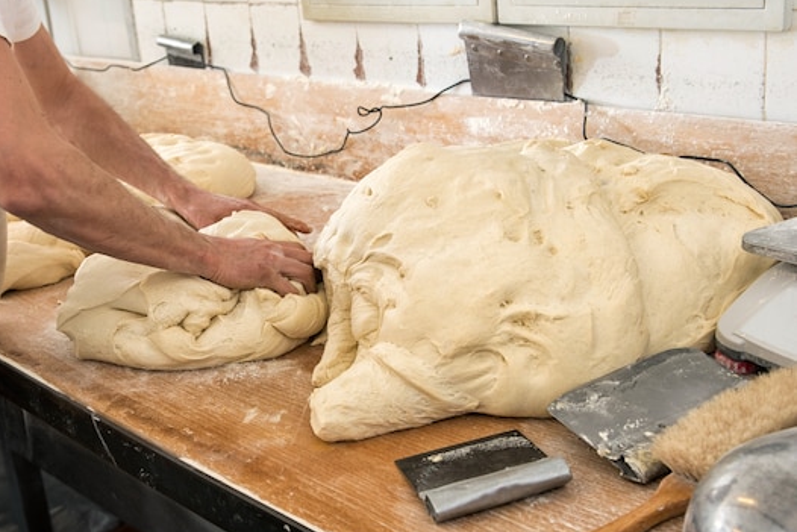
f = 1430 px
Q1. Could you tell me how far apart the dough ball at pixel (518, 278) and the metal dough scraper at pixel (640, 406) really are? Round it. Spell it out.
A1. Twenty-two centimetres

Q2. Find the distance between the dough ball at pixel (518, 278) and the camera. Round it. Spell it out.
A2. One hundred seventy-five centimetres

